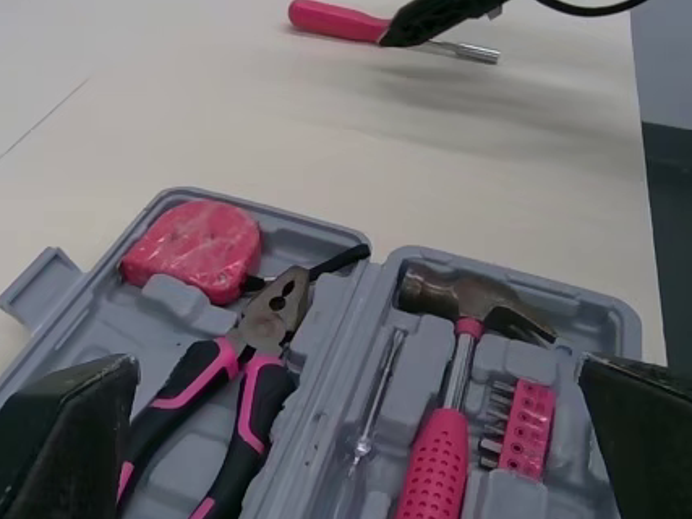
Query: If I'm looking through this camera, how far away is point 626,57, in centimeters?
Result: 53.3 cm
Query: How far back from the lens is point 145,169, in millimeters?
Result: 385 mm
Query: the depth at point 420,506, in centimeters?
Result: 22.1 cm
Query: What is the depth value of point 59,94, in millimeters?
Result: 447 mm
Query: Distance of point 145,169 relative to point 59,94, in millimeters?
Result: 119 mm
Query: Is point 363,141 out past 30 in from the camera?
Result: No
